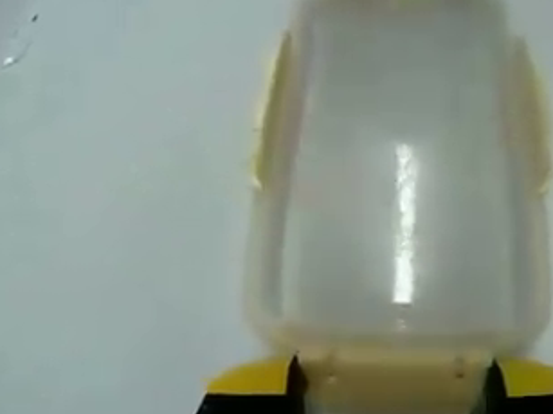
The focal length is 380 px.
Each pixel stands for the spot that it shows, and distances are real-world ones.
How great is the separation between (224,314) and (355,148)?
83 millimetres

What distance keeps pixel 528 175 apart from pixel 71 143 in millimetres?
241

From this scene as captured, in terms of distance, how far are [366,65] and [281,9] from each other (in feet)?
0.22

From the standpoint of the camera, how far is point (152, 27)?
0.22 m

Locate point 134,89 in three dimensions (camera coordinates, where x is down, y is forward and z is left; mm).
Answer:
(-64, 205, 86)

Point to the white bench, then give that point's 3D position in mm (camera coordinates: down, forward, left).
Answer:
(74, 198), at (-2, 191, 114)

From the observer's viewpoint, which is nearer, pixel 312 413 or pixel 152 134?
pixel 312 413

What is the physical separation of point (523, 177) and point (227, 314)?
0.417 ft

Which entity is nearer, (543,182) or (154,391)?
(543,182)

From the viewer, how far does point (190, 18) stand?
0.703ft

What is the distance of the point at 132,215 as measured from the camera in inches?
6.87

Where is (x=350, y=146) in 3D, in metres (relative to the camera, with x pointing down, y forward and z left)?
(-0.024, 0.149, -0.029)

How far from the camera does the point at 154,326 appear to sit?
0.502 feet

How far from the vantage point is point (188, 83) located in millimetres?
193

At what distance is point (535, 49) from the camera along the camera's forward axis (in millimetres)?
144

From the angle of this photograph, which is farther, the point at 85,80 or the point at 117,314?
the point at 85,80

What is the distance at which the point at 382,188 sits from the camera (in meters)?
0.14

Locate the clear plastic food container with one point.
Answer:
(398, 189)

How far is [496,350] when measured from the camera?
0.11 meters
